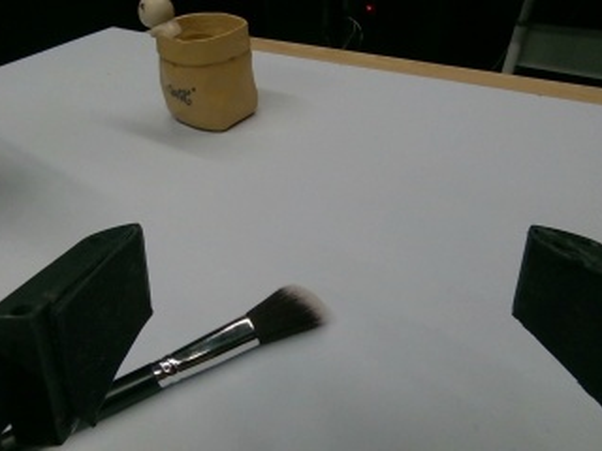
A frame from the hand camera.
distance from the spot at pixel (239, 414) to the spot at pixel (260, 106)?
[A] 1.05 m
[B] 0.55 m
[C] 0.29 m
C

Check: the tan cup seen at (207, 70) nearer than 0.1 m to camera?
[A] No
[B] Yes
A

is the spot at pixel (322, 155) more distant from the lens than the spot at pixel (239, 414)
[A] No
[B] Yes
B

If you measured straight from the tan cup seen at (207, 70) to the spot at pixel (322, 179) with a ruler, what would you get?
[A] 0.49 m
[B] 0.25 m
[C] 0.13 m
C

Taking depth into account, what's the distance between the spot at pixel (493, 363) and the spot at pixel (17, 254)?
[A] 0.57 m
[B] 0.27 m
B

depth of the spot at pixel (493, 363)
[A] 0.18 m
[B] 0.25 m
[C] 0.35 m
A

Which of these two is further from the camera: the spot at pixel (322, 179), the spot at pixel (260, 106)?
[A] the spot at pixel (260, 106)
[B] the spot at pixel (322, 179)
A

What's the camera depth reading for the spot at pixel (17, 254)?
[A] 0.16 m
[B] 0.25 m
B

